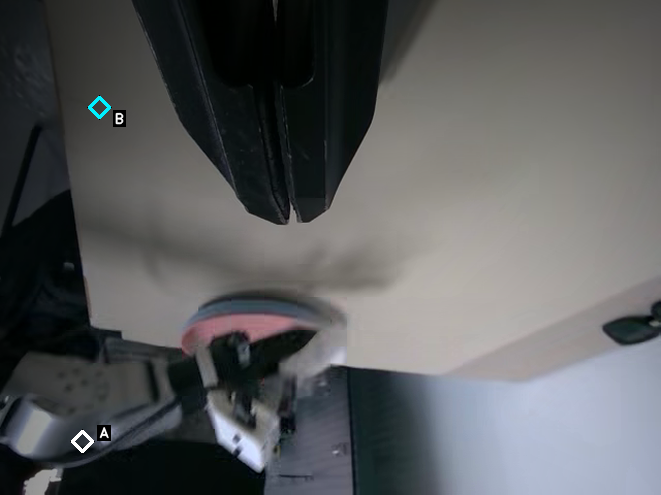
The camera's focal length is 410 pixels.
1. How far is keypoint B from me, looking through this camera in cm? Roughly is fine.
It's roughly 25 cm from the lens.
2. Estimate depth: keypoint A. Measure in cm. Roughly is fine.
I'd estimate 30 cm.
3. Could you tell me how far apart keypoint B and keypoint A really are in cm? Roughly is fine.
~24 cm
